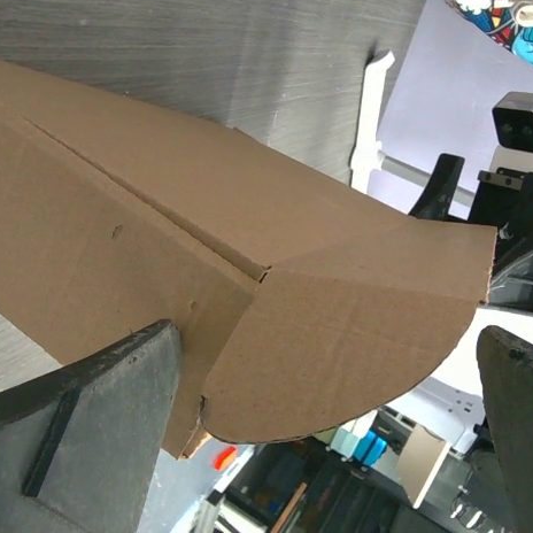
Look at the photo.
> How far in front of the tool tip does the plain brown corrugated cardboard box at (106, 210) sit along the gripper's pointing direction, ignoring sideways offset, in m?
~0.023 m.
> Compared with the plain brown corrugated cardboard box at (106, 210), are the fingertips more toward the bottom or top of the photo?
Bottom.
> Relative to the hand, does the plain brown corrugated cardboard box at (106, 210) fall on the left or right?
Left.
